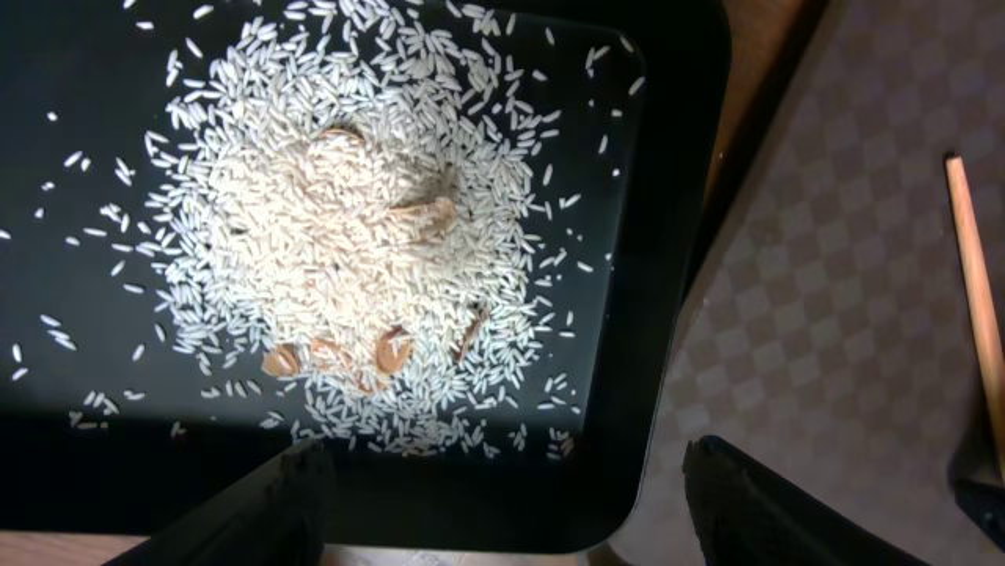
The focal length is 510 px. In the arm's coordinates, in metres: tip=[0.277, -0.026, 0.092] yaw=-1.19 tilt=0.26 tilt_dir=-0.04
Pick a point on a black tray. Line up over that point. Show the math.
Black tray: at (116, 480)
Spot straight below the gripper: (476, 319)
Error right in the image ≈ -0.127 m
Error up in the image ≈ -0.053 m
Image right, in the arm's axes = (cos(yaw), sin(yaw)) = (cos(-1.19), sin(-1.19)) = (0.372, -0.928)
Image up, in the arm's axes = (-sin(yaw), cos(yaw)) = (0.928, 0.372)
Move = error right * image right + error up * image up = -0.127 * (0.372, -0.928) + (-0.053) * (0.928, 0.372) = (-0.096, 0.098) m
New position = tip + move = (0.277, -0.026) + (-0.096, 0.098) = (0.181, 0.072) m
Distance to move = sqrt((-0.096)^2 + 0.098^2) = 0.137 m
Lined up already (within 0.02 m)? 0.137 >= 0.02, so no
